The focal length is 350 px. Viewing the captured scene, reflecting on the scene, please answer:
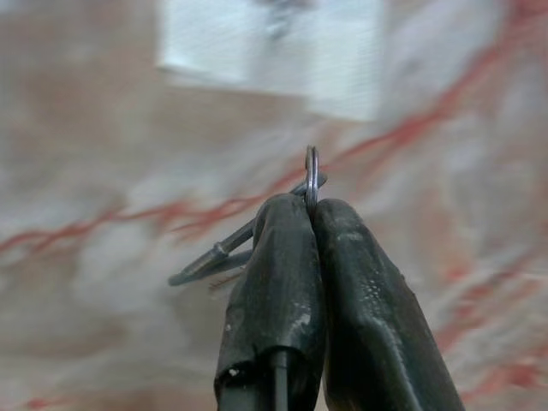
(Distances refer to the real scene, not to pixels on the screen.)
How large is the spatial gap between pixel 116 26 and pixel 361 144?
116mm

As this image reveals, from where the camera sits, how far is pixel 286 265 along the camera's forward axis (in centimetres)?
6.1

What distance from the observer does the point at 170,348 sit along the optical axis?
184 mm

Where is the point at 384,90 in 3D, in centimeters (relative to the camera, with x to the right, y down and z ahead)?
(5.4, -5.3, 16.0)

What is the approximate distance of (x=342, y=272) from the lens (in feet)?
0.206

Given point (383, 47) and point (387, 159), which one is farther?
point (387, 159)

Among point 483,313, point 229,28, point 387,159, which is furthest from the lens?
point 483,313

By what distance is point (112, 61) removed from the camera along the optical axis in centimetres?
12.3

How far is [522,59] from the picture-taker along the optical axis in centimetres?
17.4

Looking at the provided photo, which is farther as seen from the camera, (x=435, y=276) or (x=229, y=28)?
(x=435, y=276)

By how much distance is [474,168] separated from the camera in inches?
7.76

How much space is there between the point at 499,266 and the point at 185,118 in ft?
0.786

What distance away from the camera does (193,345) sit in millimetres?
187

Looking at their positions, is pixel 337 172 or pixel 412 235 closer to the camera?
pixel 337 172

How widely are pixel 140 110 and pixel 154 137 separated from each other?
0.011m

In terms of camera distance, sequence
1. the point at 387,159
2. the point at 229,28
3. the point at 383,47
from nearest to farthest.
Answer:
the point at 229,28, the point at 383,47, the point at 387,159

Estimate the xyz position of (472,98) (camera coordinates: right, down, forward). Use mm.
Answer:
(105, -54, 176)

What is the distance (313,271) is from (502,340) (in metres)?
0.312

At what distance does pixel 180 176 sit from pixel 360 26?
0.101 m

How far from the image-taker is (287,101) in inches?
5.85

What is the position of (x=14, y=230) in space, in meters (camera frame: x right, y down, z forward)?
(-0.105, 0.012, 0.139)

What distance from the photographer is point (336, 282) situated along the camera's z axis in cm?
6.2

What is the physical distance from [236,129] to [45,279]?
10.7 cm
